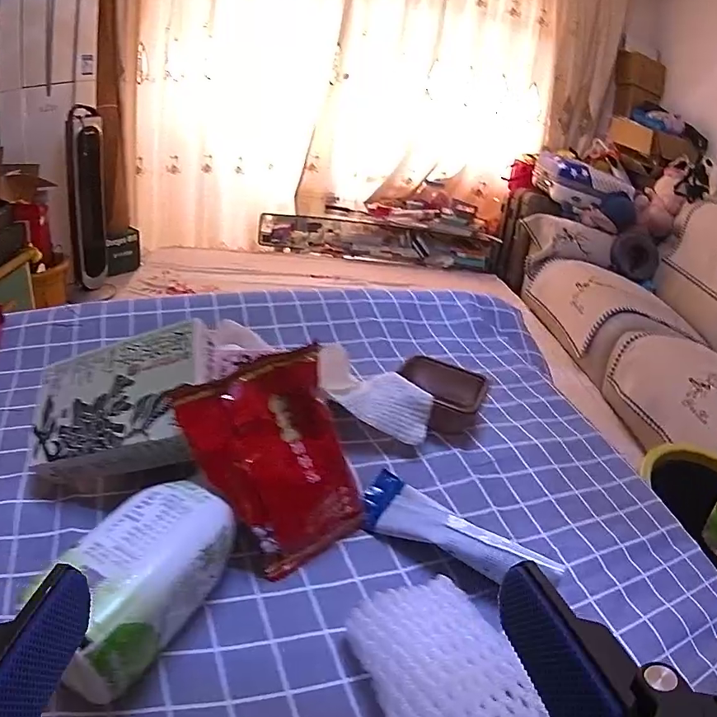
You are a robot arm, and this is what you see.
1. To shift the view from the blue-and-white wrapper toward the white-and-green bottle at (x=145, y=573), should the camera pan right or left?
Left
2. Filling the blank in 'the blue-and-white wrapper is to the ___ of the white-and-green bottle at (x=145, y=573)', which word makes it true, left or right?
Right
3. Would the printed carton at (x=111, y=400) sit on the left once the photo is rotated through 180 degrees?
No
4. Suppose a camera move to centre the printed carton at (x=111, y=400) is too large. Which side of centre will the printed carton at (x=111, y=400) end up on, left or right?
Right
